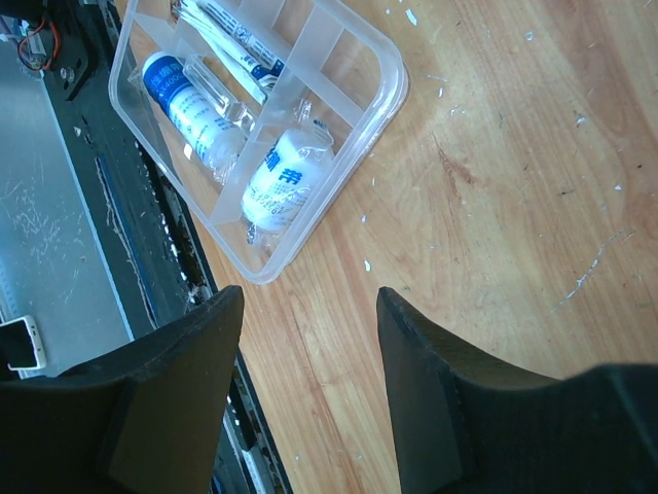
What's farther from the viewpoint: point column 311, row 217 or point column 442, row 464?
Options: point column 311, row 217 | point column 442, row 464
point column 311, row 217
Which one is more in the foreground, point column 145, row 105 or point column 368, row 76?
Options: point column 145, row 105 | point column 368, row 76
point column 368, row 76
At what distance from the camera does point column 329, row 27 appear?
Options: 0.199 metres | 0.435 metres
0.199 metres
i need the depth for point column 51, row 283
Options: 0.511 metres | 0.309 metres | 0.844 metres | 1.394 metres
0.511 metres
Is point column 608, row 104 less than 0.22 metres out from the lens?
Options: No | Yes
Yes
